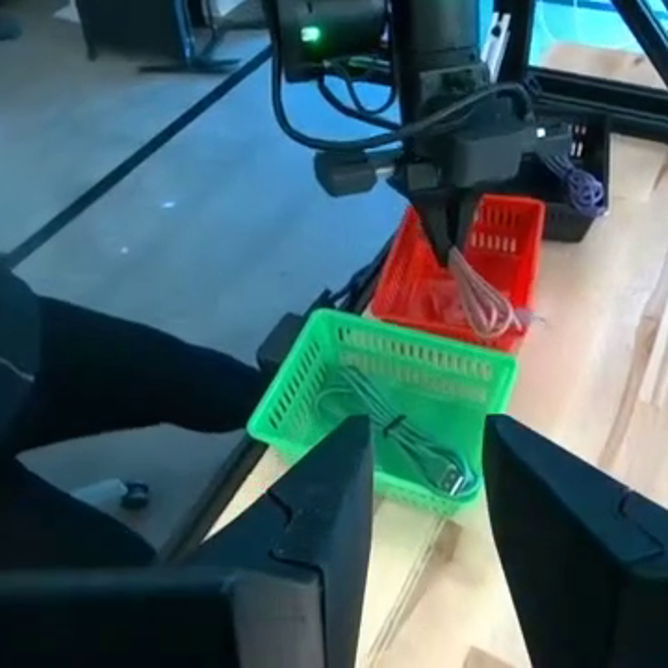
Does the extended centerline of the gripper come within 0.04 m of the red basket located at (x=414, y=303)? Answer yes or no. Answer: No
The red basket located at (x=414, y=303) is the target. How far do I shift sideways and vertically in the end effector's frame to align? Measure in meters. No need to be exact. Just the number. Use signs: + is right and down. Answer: (0.02, 0.10)
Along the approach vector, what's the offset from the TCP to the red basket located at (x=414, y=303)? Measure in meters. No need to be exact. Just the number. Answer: 0.40
